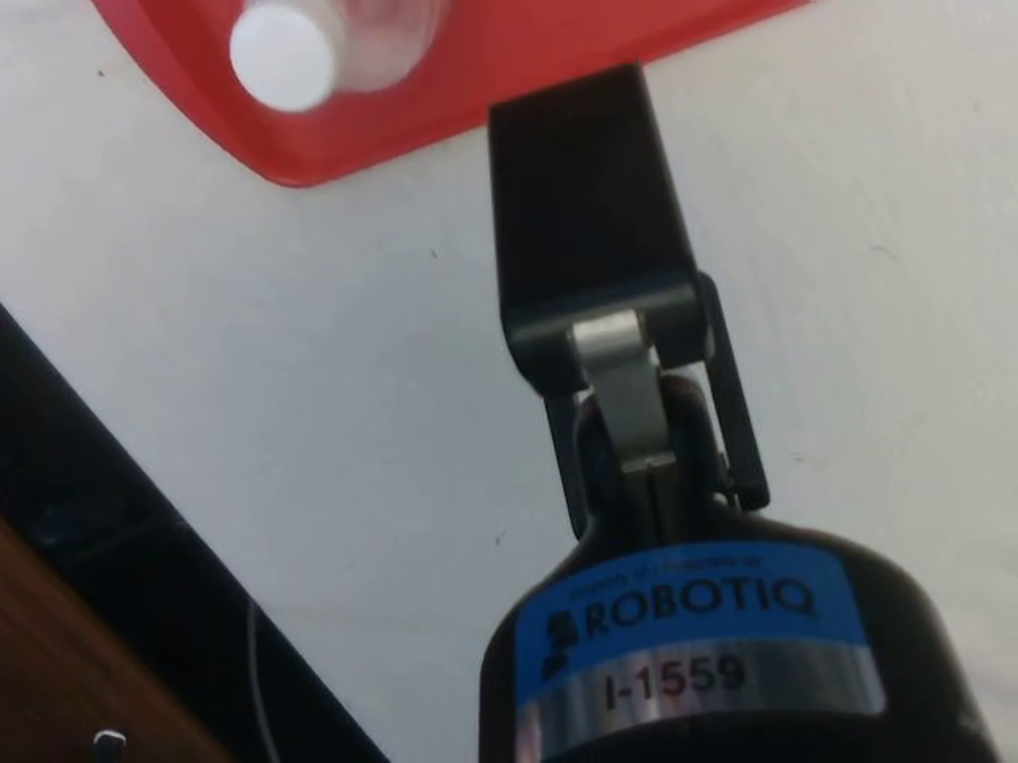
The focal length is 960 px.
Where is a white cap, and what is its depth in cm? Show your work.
Position in the image: (288, 43)
Edges: (231, 55), (344, 55)
Apparent size = 344 - 231 = 113 px
True size ≈ 3.2 cm
Depth = focal length · true size / apparent size = 960 · 3.2 / 113 = 27.2 cm
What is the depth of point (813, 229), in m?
0.545
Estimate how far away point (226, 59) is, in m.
0.515
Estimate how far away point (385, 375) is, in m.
0.643
